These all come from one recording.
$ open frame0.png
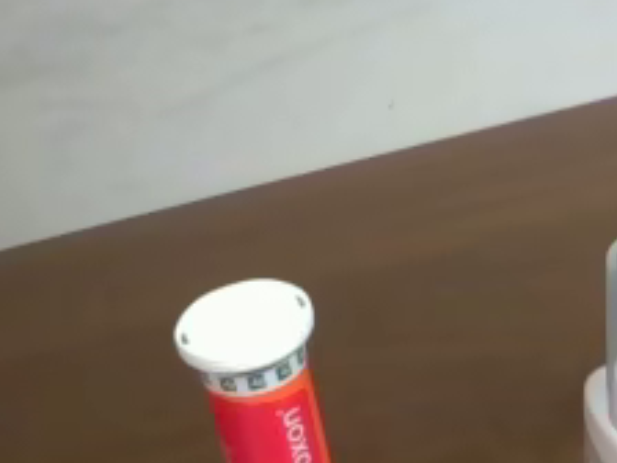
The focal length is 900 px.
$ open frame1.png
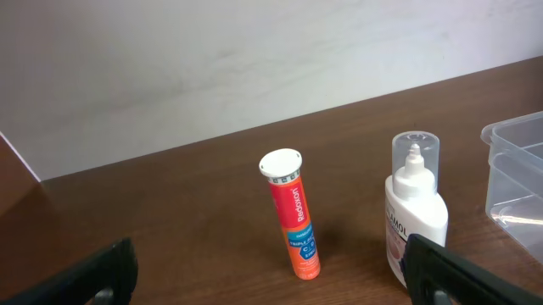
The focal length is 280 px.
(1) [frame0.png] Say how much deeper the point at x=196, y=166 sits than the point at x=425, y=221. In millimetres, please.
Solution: 93 mm
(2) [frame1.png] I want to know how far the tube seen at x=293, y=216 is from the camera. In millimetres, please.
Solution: 232 mm
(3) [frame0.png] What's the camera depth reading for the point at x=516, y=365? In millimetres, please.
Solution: 402 mm
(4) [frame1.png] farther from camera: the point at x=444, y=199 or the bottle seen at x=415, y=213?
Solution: the point at x=444, y=199
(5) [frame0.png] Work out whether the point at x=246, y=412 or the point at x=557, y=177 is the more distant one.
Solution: the point at x=557, y=177
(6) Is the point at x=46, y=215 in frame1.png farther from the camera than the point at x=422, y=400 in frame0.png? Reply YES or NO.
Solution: YES
